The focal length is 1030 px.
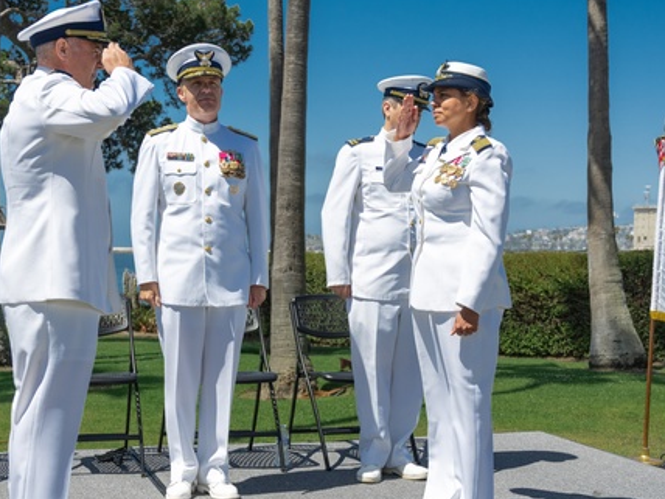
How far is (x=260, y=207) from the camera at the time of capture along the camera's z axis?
5.45 meters

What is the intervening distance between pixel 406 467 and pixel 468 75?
2339mm

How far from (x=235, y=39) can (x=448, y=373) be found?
729 inches

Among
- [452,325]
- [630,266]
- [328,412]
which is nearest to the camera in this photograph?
[452,325]

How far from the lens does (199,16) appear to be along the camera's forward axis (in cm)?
2124

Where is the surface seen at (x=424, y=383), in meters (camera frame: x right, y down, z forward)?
(0.42, 0.61, 4.74)

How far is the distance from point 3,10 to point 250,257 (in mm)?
16238

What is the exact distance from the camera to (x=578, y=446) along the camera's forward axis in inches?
270

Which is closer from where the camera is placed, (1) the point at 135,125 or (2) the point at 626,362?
(2) the point at 626,362

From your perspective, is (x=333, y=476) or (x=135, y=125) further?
(x=135, y=125)

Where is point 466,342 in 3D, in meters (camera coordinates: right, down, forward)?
(0.57, 0.40, 4.45)

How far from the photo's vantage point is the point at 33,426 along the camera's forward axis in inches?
142

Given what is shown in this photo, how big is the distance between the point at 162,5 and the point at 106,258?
57.9ft

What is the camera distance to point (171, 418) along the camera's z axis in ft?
17.1

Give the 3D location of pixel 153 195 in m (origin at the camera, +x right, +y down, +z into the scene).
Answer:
(-0.93, -0.28, 5.30)

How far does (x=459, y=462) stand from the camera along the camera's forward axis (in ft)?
14.6

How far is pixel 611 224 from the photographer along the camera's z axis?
14.8m

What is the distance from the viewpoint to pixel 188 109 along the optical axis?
537cm

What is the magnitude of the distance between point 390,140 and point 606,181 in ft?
30.9

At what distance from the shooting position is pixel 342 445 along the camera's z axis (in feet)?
23.1

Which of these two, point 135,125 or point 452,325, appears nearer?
point 452,325

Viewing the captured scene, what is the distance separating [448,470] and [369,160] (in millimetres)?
2088

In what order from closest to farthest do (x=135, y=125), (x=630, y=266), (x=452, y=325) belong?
(x=452, y=325)
(x=630, y=266)
(x=135, y=125)
